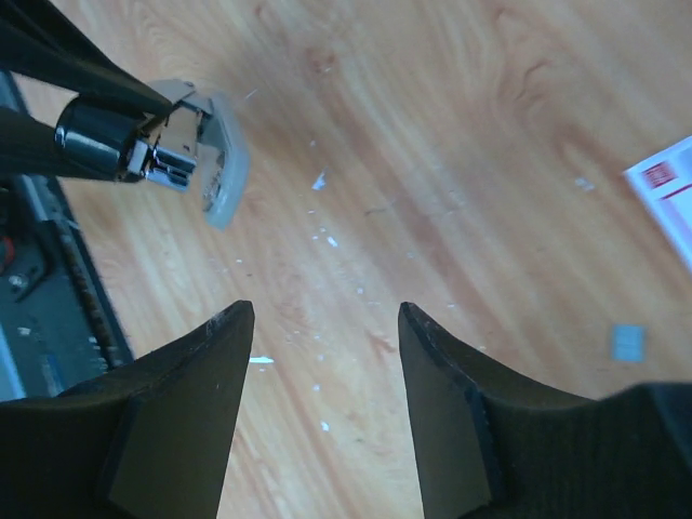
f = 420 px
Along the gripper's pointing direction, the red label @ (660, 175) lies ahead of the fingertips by three inches.
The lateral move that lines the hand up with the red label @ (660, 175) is six inches right.
